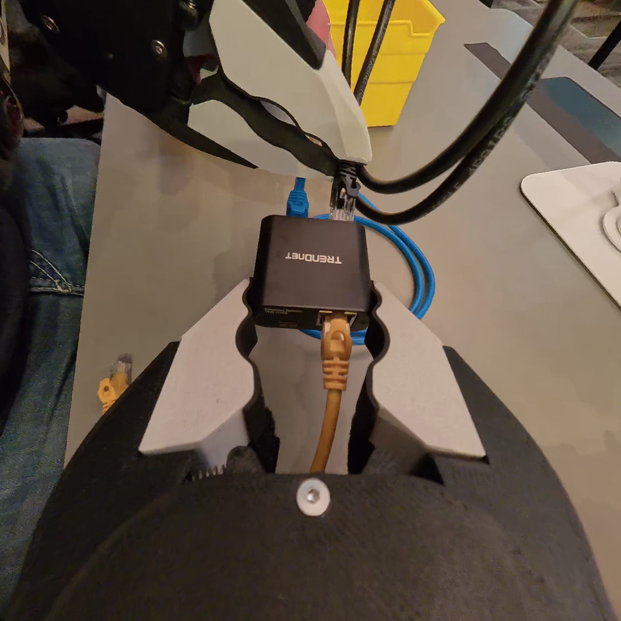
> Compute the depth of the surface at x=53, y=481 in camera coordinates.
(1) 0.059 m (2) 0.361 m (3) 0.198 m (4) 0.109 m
3
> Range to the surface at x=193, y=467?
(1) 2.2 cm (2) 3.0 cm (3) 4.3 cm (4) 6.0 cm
4
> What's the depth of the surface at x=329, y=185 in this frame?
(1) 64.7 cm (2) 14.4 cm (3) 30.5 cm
3
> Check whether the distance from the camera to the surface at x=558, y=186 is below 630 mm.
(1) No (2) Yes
2
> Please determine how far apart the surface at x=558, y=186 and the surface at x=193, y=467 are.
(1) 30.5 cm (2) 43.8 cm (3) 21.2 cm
2
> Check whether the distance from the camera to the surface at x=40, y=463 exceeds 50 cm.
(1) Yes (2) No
2
